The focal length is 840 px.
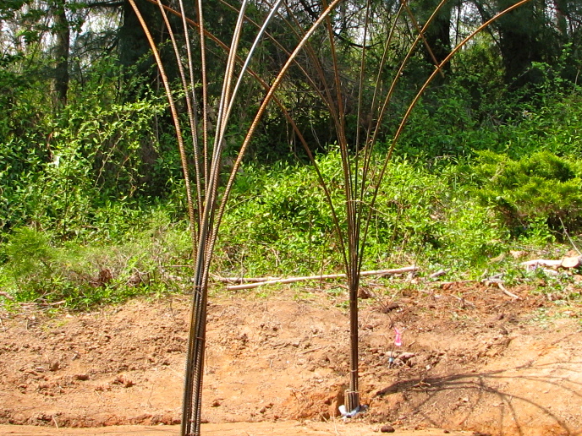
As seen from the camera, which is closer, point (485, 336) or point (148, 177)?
point (485, 336)

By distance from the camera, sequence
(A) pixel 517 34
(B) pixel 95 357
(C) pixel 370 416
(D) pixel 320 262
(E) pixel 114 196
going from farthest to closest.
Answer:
(A) pixel 517 34 > (E) pixel 114 196 > (D) pixel 320 262 > (B) pixel 95 357 > (C) pixel 370 416

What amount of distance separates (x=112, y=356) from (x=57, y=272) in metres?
1.37

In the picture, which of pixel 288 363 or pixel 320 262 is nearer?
pixel 288 363

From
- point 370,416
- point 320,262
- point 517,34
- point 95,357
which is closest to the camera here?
point 370,416

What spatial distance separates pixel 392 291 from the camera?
6.14 meters

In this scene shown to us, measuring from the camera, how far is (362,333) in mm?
5332

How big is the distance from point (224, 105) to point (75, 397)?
263cm

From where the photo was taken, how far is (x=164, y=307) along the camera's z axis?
6110 mm

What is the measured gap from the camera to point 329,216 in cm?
733

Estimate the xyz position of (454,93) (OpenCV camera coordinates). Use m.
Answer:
(2.12, -1.63, 10.84)

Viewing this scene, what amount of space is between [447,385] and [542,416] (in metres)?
0.55

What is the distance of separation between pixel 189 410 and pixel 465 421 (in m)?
1.87

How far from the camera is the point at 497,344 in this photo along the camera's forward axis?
16.3 ft

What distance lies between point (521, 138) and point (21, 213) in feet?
18.6

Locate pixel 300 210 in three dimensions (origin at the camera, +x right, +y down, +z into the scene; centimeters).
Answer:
(9, -7, 745)

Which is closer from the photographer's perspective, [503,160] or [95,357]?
[95,357]

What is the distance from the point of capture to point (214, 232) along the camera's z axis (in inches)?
120

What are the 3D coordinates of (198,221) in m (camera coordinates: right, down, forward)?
(-0.33, 0.01, 3.04)

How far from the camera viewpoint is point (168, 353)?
5341 mm

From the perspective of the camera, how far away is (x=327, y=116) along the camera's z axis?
1057cm

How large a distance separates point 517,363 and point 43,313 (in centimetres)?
333

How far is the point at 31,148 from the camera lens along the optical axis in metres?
8.64
